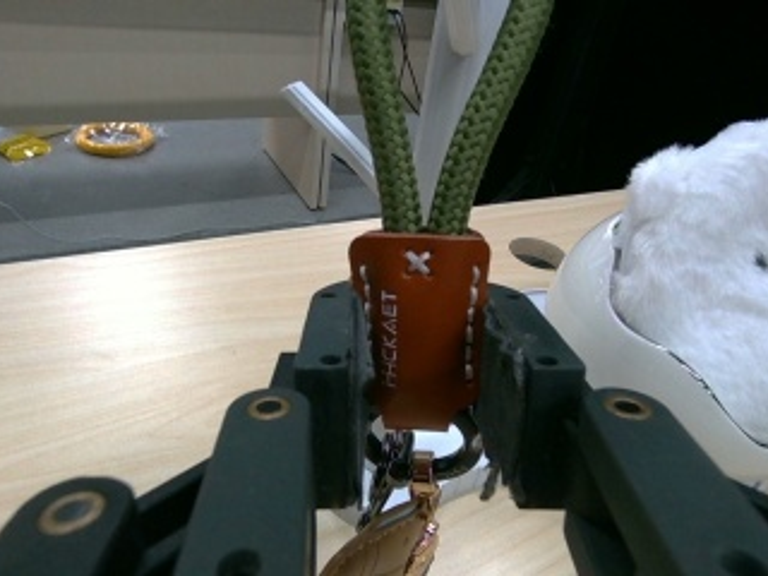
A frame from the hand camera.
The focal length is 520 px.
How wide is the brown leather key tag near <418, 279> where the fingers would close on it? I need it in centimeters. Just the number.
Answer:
2.1
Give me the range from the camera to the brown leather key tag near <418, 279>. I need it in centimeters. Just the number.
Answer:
9.6
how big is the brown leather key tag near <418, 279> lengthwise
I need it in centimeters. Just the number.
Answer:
3.7
